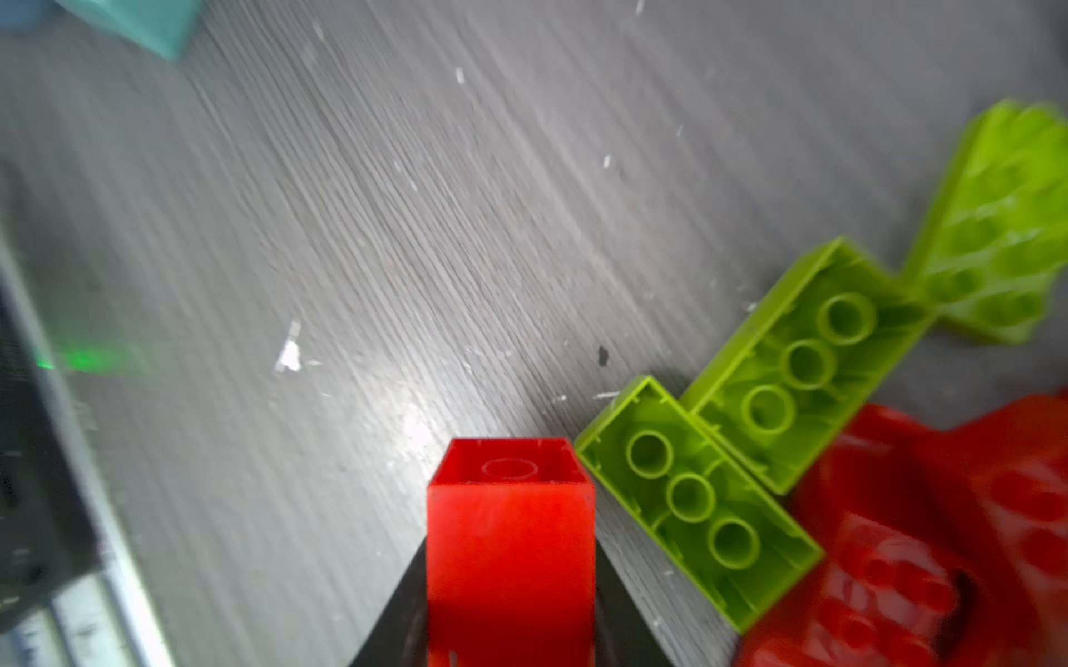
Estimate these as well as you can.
**Question:** To drag the green lego at (702, 508) away from the red lego at (895, 603), should I pull it rightward in the picture?
**Answer:** no

**Question:** From the camera's view, which side of the green lego at (702, 508) faces away from the red lego at (895, 603), left or right, so a sideways reach there won't hit the red lego at (895, 603)?
**Answer:** left

